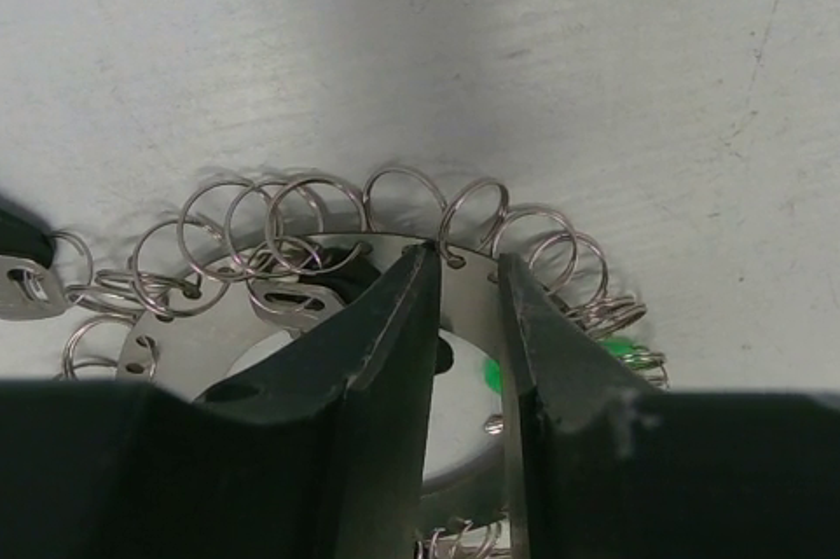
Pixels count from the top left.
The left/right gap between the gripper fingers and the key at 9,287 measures 110 mm to the left.
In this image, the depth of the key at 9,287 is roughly 164 mm.
